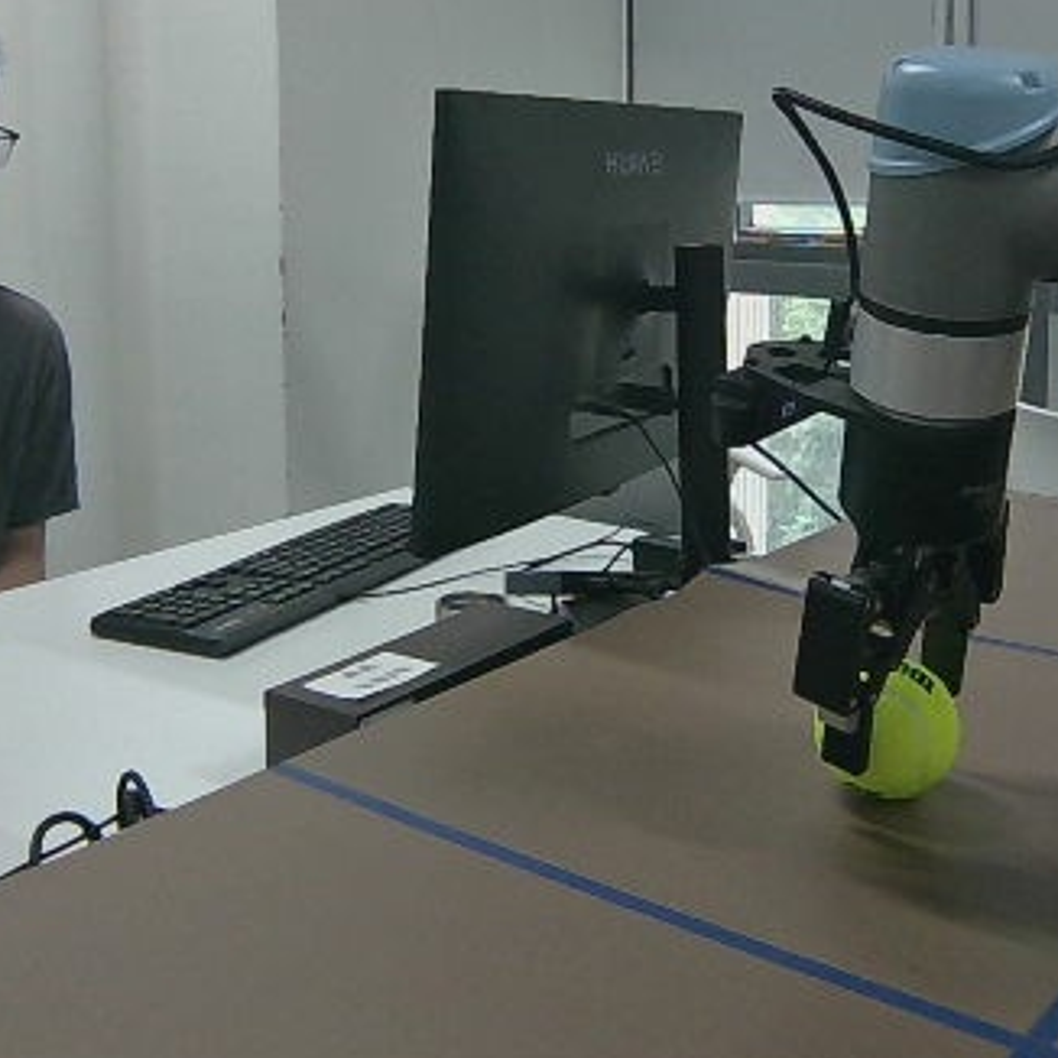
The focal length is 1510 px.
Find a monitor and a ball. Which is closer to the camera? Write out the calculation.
Monitor: pixel (582, 219), depth ≈ 114.3 cm
Ball: pixel (913, 754), depth ≈ 69.8 cm
Depths: 69.8 < 114.3
Closer: ball
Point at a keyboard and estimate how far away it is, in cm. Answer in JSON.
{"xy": [258, 595], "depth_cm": 129.4}
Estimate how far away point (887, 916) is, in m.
0.613
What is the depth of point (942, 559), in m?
0.659
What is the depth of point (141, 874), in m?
0.644
